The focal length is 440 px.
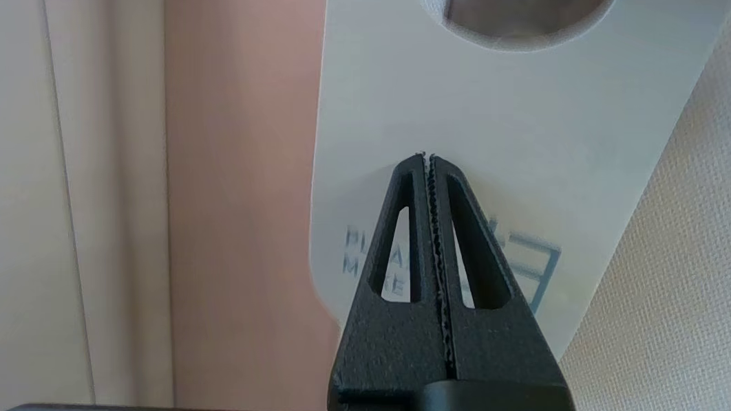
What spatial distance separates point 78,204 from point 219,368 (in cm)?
23.5

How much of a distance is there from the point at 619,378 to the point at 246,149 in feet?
1.032

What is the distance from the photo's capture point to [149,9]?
0.404 m

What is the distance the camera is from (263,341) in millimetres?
438

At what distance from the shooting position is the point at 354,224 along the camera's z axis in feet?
0.466

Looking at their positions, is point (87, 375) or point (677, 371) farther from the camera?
point (87, 375)

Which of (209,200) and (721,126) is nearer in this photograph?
(721,126)

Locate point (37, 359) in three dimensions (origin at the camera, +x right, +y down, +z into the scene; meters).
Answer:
(-0.306, 0.144, 0.427)

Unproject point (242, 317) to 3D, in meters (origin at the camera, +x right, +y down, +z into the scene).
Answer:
(-0.123, 0.112, 0.453)

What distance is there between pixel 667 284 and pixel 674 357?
0.084ft

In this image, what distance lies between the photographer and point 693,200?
0.415ft

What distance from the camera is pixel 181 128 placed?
1.456 ft

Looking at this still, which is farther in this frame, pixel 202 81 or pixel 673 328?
pixel 202 81

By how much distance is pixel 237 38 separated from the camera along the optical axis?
13.80 inches

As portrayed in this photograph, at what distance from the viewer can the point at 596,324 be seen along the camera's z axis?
0.155 metres

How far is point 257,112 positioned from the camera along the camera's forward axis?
357mm

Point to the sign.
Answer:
(491,115)

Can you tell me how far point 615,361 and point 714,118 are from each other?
88 millimetres
